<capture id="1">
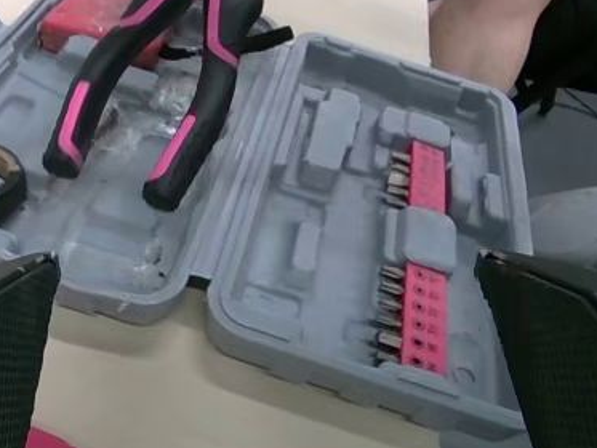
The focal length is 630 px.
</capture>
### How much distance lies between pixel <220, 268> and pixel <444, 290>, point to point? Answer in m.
Approx. 0.082 m.

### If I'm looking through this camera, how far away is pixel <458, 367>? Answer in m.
Approx. 0.227 m.

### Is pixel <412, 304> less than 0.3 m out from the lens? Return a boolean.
True

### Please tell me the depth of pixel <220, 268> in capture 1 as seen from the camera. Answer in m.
Approx. 0.221 m.

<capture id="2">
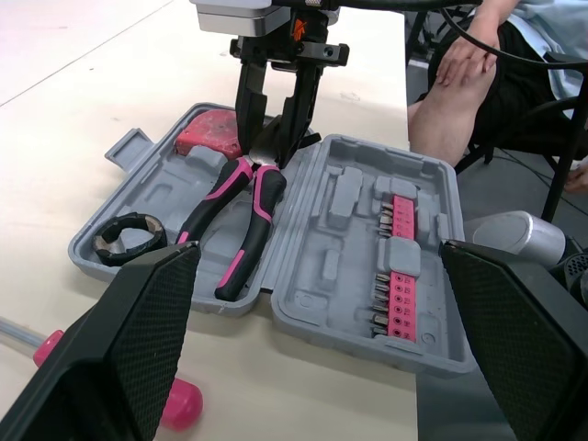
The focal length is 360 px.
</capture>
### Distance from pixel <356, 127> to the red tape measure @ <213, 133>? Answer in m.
Approx. 0.160 m.

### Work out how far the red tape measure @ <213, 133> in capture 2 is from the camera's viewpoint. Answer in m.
Approx. 0.307 m.

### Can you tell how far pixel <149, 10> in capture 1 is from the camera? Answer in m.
Approx. 0.222 m.

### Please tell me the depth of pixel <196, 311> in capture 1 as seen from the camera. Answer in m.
Approx. 0.224 m.

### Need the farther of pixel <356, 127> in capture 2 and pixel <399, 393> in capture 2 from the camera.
Pixel <356, 127> in capture 2.

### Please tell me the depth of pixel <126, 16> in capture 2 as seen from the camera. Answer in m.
Approx. 0.541 m.

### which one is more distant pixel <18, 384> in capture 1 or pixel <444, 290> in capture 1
Pixel <444, 290> in capture 1.

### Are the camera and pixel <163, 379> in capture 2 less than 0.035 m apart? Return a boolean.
False

